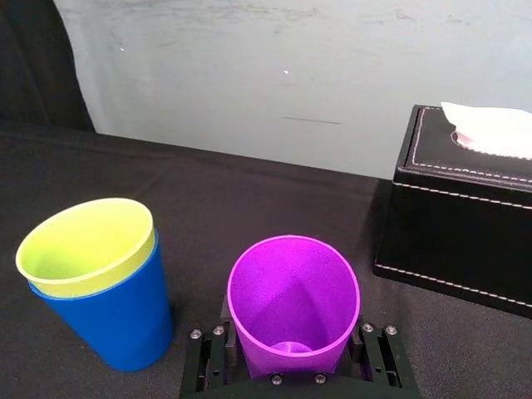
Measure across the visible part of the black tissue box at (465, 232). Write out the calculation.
Real span ≈ 10.0 cm
Edges: (449, 293), (488, 154)
Apparent span = √((488 − 449)² + (293 − 154)²) = 144 px
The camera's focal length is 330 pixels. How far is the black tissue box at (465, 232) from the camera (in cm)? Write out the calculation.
Depth = focal length × real span ÷ apparent span = 330 × 10.0 ÷ 144 = 22.9 cm
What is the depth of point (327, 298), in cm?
17.4
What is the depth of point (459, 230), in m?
0.205
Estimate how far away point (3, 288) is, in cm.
26.0
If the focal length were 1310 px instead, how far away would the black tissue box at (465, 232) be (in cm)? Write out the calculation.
Depth = focal length × real span ÷ apparent span = 1310 × 10.0 ÷ 144 = 91.0 cm
